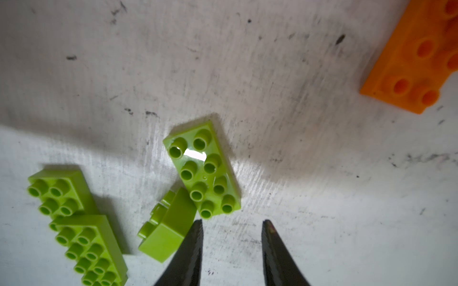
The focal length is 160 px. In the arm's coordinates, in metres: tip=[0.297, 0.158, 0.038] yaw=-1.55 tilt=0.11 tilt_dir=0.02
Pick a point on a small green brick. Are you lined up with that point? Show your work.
Small green brick: at (168, 232)
Going straight down, the gripper lands at: (234, 205)
Error right in the image ≈ -0.040 m
Error up in the image ≈ -0.003 m
Image right, in the arm's axes = (cos(yaw), sin(yaw)) = (cos(-1.55), sin(-1.55)) = (0.021, -1.000)
Image up, in the arm's axes = (-sin(yaw), cos(yaw)) = (1.000, 0.021)
Move = error right × image right + error up × image up = -0.040 × (0.021, -1.000) + (-0.003) × (1.000, 0.021) = (-0.004, 0.040) m
Goal = tip + move = (0.297, 0.158) + (-0.004, 0.040) = (0.293, 0.198) m
Length of the move = √((-0.004)² + 0.040²) = 0.040 m
Lined up (within 0.02 m)? 0.040 ≥ 0.02, so no
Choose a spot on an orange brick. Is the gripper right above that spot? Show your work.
Orange brick: at (408, 62)
Going straight down, the gripper lands at: (234, 205)
Error right in the image ≈ 0.088 m
Error up in the image ≈ 0.087 m
Image right, in the arm's axes = (cos(yaw), sin(yaw)) = (cos(-1.55), sin(-1.55)) = (0.021, -1.000)
Image up, in the arm's axes = (-sin(yaw), cos(yaw)) = (1.000, 0.021)
Move = error right × image right + error up × image up = 0.088 × (0.021, -1.000) + 0.087 × (1.000, 0.021) = (0.089, -0.086) m
Goal = tip + move = (0.297, 0.158) + (0.089, -0.086) = (0.386, 0.072) m
Length of the move = √(0.089² + (-0.086)²) = 0.124 m
Lined up (within 0.02 m)? 0.124 ≥ 0.02, so no
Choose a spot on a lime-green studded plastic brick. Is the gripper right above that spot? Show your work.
Lime-green studded plastic brick: at (201, 168)
Going straight down, the gripper lands at: (234, 205)
Error right in the image ≈ -0.021 m
Error up in the image ≈ 0.027 m
Image right, in the arm's axes = (cos(yaw), sin(yaw)) = (cos(-1.55), sin(-1.55)) = (0.021, -1.000)
Image up, in the arm's axes = (-sin(yaw), cos(yaw)) = (1.000, 0.021)
Move = error right × image right + error up × image up = -0.021 × (0.021, -1.000) + 0.027 × (1.000, 0.021) = (0.027, 0.022) m
Goal = tip + move = (0.297, 0.158) + (0.027, 0.022) = (0.324, 0.180) m
Length of the move = √(0.027² + 0.022²) = 0.035 m
Lined up (within 0.02 m)? 0.035 ≥ 0.02, so no
